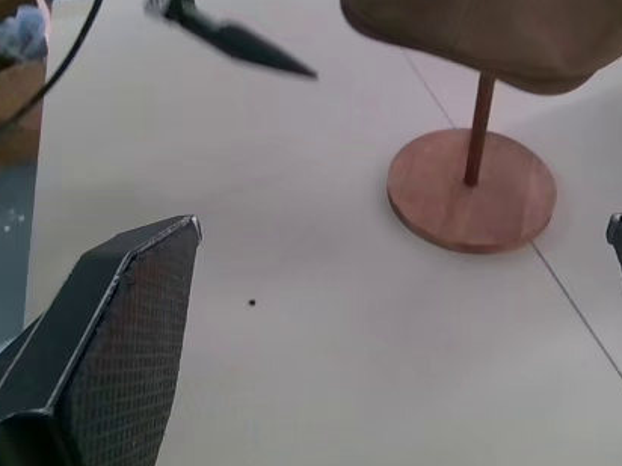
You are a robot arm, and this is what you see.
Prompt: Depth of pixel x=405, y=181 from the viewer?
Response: It's roughly 0.498 m from the lens.

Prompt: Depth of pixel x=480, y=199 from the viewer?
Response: It's roughly 0.480 m from the lens.

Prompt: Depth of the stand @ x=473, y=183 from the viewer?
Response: It's roughly 0.487 m from the lens.

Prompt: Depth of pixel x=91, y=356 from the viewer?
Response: It's roughly 0.064 m from the lens.

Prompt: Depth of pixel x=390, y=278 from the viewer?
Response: It's roughly 0.445 m from the lens.

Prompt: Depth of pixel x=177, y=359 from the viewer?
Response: It's roughly 0.092 m from the lens.

